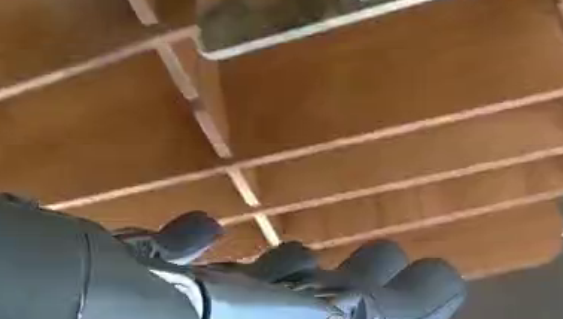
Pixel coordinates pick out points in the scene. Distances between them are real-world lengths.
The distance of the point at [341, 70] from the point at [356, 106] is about 13 mm.
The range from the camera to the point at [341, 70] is 188 mm.
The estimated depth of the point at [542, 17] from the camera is 178 mm.
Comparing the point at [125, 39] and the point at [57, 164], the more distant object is the point at [57, 164].
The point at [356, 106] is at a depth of 182 mm.
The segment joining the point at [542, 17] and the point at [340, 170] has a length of 74 mm.
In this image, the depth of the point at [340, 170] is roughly 201 mm.
